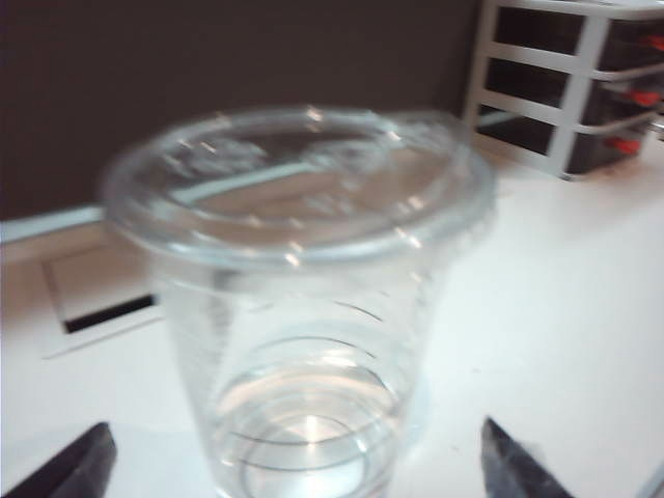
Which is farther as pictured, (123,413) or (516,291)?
(516,291)

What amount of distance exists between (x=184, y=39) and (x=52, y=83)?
0.095 m

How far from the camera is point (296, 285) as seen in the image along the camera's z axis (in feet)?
1.034

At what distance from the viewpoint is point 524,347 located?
26.9 centimetres

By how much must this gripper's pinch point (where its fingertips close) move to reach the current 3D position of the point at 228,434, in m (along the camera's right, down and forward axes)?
(-0.042, 0.046, 0.120)

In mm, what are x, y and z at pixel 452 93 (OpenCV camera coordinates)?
(127, -178, 537)

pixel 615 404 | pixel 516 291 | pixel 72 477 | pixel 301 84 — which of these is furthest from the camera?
pixel 301 84

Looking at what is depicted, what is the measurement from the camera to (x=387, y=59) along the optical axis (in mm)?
464

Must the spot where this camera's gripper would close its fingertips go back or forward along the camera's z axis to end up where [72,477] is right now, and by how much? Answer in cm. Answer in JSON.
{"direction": "back", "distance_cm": 1.7}

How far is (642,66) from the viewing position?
0.435 meters

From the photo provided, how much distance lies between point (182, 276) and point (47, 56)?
0.167m

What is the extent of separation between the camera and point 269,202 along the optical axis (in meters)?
0.420

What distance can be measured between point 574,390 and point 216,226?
27.5cm

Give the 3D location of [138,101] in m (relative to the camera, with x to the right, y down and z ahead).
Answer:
(-0.151, -0.111, 0.353)

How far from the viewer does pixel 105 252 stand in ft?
1.134

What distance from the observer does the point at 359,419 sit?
224mm

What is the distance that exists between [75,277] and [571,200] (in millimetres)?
413

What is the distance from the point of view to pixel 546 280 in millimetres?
327

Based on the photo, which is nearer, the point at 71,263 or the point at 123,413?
the point at 123,413

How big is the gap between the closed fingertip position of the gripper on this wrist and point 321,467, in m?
0.120

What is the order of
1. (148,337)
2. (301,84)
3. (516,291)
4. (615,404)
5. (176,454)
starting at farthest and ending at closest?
1. (301,84)
2. (516,291)
3. (148,337)
4. (615,404)
5. (176,454)

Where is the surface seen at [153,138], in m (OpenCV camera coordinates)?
(-0.148, -0.088, 0.374)

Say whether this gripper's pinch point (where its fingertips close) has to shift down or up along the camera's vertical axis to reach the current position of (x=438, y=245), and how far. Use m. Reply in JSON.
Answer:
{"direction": "up", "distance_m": 0.042}

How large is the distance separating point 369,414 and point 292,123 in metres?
0.297

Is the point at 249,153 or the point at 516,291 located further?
the point at 249,153

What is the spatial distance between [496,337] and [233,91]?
0.281 meters

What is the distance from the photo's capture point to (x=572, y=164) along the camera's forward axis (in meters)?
0.467
